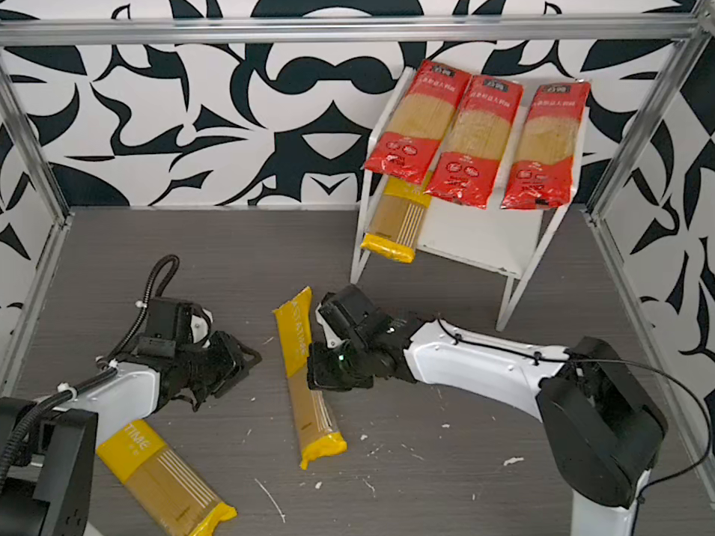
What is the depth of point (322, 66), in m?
1.037
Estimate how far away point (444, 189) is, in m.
0.779
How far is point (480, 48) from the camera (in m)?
1.005
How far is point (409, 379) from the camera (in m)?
0.675
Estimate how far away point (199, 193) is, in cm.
125.1
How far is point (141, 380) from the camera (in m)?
0.644
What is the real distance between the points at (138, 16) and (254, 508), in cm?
81.6
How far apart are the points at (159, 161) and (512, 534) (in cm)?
94.2
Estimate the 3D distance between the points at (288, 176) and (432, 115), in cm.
42.9
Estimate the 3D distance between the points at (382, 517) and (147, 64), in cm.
85.9
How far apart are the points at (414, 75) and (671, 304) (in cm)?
63.9
